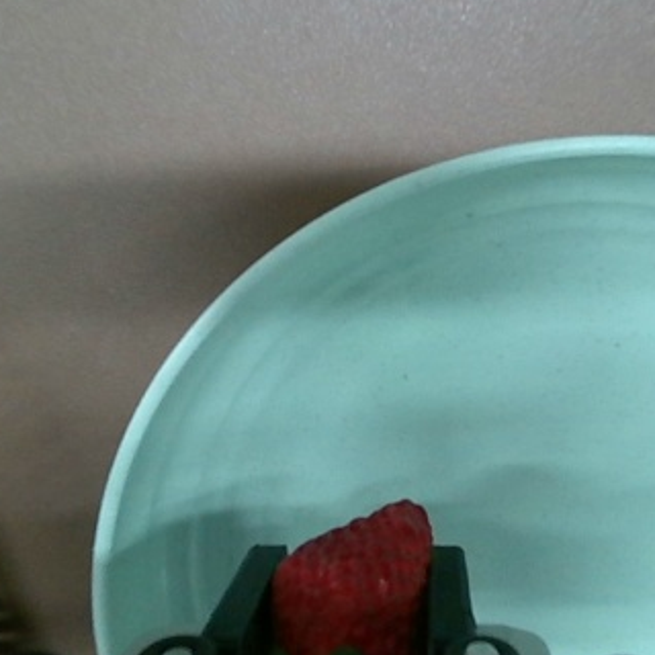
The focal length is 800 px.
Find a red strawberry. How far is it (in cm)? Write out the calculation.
Location: (351, 590)
Edges: (275, 616), (424, 616)
Size in pixels = 424 - 275 = 149 px
True size ≈ 2.5 cm
Depth = focal length · true size / size in pixels = 800 · 2.5 / 149 = 13.4 cm
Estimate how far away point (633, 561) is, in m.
0.175
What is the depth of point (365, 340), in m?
0.162
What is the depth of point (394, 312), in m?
0.160
